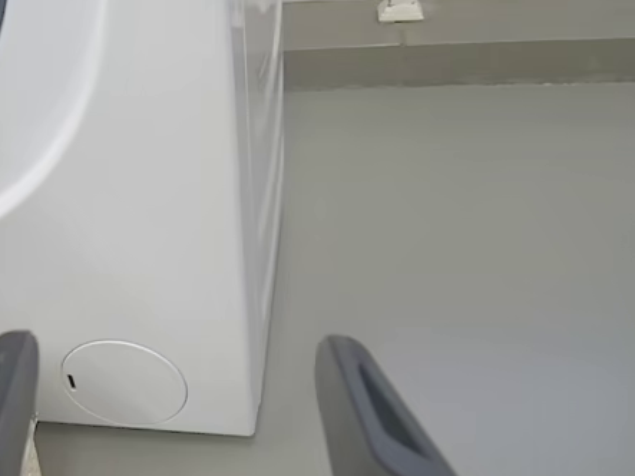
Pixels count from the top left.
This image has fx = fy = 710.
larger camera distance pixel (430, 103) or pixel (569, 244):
pixel (430, 103)
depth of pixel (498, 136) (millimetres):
1085
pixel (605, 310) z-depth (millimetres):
773
